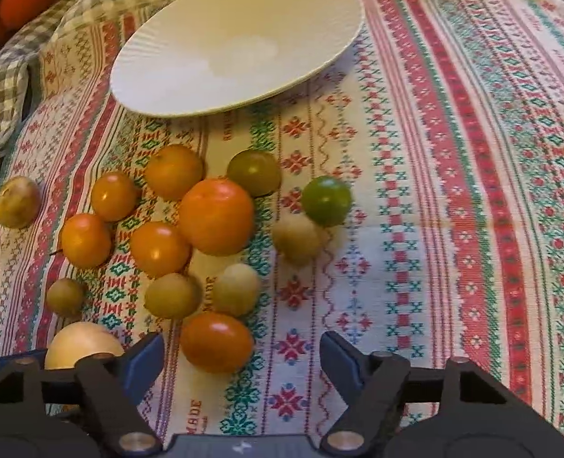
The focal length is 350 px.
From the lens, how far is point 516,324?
15.5cm

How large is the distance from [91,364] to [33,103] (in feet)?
1.473

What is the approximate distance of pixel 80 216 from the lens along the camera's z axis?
8.19 inches

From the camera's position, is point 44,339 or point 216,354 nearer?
point 216,354

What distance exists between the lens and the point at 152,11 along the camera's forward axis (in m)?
0.334

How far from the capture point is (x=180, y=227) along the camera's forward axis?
0.196m

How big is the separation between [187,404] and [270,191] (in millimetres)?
133

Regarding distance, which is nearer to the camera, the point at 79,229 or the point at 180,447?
the point at 180,447

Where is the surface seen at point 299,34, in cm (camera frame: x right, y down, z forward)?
(1.9, -16.2, 26.2)

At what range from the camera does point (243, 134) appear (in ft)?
0.805

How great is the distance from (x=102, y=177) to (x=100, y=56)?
0.785 feet

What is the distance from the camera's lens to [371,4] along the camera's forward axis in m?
0.289

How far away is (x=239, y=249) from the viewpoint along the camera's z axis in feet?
0.644

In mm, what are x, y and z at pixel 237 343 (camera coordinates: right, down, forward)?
(-21, 54, 162)

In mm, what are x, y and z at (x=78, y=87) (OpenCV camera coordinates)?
(-239, -179, 352)

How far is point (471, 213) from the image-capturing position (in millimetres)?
187

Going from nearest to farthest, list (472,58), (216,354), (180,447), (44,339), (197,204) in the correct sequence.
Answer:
1. (180,447)
2. (216,354)
3. (197,204)
4. (44,339)
5. (472,58)

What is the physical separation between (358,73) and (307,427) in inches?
9.45

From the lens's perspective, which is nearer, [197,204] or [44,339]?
[197,204]

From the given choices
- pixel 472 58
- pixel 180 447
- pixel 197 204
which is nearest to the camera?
pixel 180 447

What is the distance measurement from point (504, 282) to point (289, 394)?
132 mm

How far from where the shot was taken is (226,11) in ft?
0.964

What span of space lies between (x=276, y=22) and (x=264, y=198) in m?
0.180
